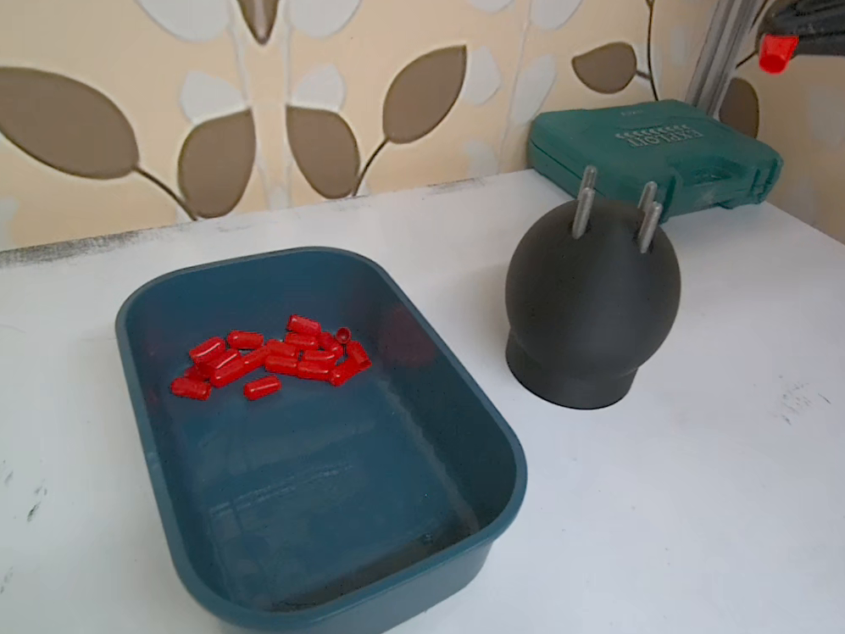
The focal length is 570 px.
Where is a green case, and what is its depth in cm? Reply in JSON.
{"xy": [664, 143], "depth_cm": 64.6}
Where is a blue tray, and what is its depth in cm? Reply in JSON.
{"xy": [336, 500], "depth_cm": 32.7}
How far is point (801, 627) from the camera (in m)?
0.30
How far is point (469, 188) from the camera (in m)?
0.64
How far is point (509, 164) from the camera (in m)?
0.70
